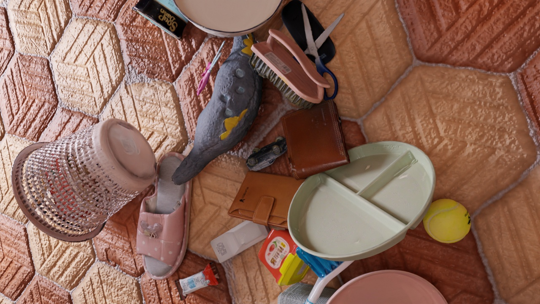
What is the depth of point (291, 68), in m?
0.620
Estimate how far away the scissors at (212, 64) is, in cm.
71.7
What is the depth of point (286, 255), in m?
0.641
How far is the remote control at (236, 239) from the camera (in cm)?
74.8
